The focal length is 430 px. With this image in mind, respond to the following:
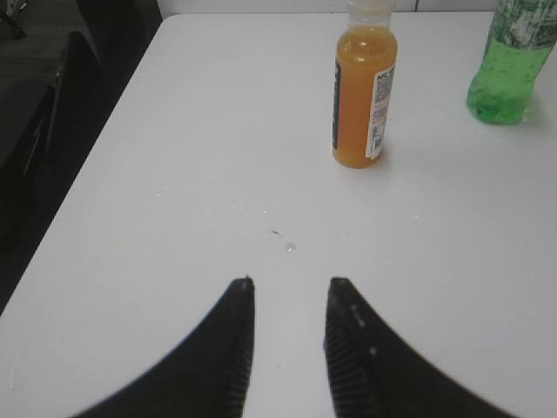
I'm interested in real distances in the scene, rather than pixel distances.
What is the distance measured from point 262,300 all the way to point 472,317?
17.1 cm

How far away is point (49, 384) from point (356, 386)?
34.0cm

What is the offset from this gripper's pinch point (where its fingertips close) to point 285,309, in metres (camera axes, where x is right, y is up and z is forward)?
(0.001, -0.063, 0.241)

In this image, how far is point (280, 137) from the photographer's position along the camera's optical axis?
1.608ft

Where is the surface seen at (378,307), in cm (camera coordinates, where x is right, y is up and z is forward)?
(8.1, -9.3, 35.6)

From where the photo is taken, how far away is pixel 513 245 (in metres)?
0.38

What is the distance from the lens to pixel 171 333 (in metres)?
0.36

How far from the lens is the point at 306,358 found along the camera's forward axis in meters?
0.34

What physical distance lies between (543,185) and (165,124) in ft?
1.36

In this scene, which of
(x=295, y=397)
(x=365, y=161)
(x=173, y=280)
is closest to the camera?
(x=295, y=397)

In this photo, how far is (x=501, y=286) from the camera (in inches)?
14.12

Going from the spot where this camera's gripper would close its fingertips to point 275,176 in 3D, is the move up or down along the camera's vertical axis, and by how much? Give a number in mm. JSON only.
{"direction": "up", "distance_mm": 54}

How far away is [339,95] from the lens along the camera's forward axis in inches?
15.14

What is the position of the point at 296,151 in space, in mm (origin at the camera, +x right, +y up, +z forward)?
(17, 49, 474)

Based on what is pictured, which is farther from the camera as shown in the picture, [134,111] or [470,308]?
[134,111]

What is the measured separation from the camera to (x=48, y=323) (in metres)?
0.37

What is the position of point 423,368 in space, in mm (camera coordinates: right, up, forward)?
(25, -30, 76)

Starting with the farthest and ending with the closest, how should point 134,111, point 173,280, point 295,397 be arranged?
point 134,111 > point 173,280 > point 295,397

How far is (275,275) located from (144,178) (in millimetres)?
190

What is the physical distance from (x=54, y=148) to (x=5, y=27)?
5.783 feet

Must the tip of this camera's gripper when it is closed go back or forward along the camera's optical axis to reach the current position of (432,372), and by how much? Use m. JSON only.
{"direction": "back", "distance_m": 0.045}

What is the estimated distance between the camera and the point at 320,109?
51.5 cm

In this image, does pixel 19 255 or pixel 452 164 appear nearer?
pixel 452 164

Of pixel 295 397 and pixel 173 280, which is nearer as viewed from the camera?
pixel 295 397

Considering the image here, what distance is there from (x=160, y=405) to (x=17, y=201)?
63.2 centimetres

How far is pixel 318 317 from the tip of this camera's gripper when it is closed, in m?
0.25

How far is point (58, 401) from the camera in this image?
1.079ft
